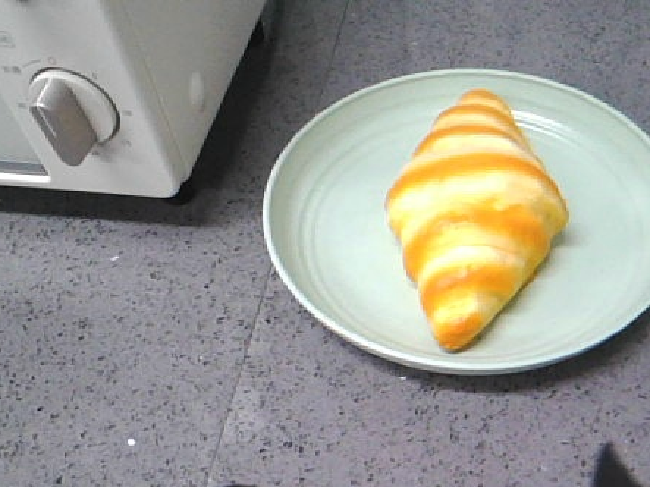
(1) Determine whether the plate or the bread is closer to the camera.
Solution: The bread
(2) From this photo, how wide is the bread?
Solution: Around 0.078 meters
